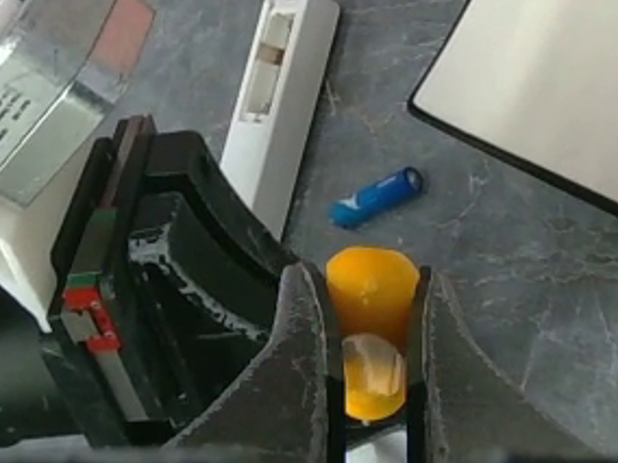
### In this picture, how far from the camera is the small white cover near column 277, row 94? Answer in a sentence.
From where the picture was taken, the small white cover near column 277, row 94 is about 14.3 inches away.

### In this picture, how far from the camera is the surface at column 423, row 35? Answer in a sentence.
From where the picture was taken, the surface at column 423, row 35 is about 12.9 inches away.

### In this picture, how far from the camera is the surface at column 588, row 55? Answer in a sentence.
From where the picture was taken, the surface at column 588, row 55 is about 9.7 inches away.

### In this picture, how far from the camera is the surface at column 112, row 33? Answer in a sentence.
From where the picture was taken, the surface at column 112, row 33 is about 7.0 inches away.

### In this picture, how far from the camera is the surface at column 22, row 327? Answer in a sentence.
From where the picture was taken, the surface at column 22, row 327 is about 8.9 inches away.

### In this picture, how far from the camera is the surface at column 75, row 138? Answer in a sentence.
From where the picture was taken, the surface at column 75, row 138 is about 7.1 inches away.

